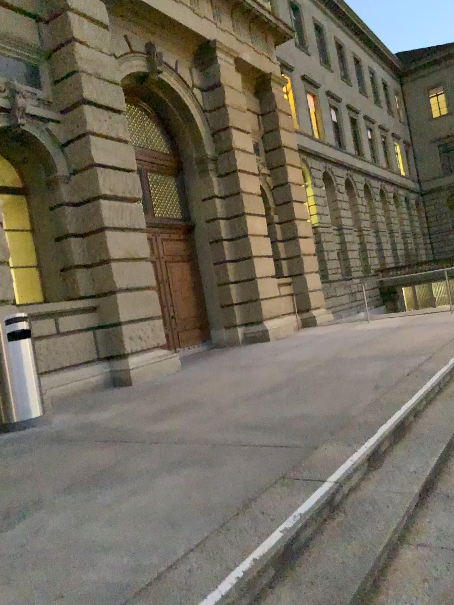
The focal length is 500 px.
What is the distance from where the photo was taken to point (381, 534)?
2.30 m

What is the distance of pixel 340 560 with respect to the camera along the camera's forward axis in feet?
7.00

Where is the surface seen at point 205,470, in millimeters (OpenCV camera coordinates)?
(-126, 1086, 3135)

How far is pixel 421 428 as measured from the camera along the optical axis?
3697 mm

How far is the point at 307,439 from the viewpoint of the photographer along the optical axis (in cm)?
341

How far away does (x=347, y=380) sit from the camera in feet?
16.1

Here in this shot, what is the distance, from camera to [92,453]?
155 inches

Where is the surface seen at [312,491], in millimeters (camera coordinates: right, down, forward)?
(435, 986, 2537)

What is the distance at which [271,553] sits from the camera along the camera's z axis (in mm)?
2051

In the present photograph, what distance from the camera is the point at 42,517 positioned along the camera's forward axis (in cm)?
274

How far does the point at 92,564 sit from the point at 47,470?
170 cm

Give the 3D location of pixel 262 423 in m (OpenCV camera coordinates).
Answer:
(0.29, 1.02, 4.04)

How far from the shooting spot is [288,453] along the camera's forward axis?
3.19m

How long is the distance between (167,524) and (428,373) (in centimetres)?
322
